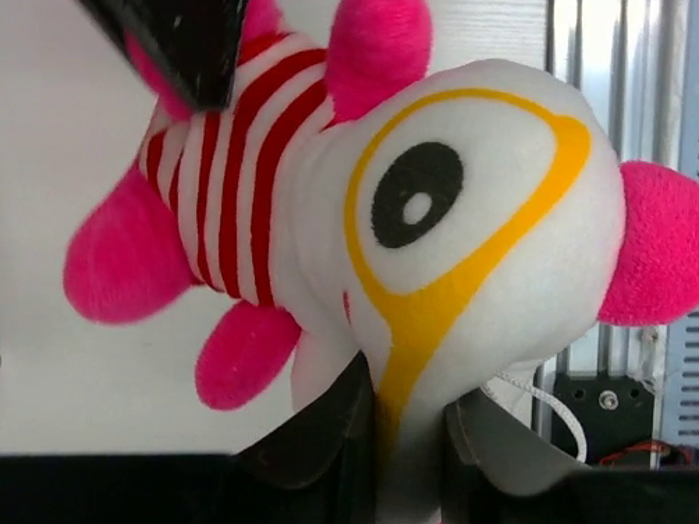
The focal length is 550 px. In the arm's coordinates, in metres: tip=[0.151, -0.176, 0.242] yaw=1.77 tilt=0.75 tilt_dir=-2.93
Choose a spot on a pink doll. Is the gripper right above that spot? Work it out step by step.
Pink doll: pixel (444, 223)
Where the gripper would land: (407, 363)
Gap right in the image ~ 0.008 m
Gap up in the image ~ 0.037 m
Image right, in the arm's axes = (cos(yaw), sin(yaw)) = (cos(1.77), sin(1.77)) = (-0.198, 0.980)
Image up, in the arm's axes = (-sin(yaw), cos(yaw)) = (-0.980, -0.198)
Move = gap right * image right + gap up * image up = 0.008 * (-0.198, 0.980) + 0.037 * (-0.980, -0.198) = (-0.038, 0.001) m
Goal = tip + move = (0.151, -0.176) + (-0.038, 0.001) = (0.113, -0.175) m
Length of the move = sqrt((-0.038)**2 + 0.001**2) = 0.038 m
Lined up (within 0.02 m)? 0.038 >= 0.02, so no
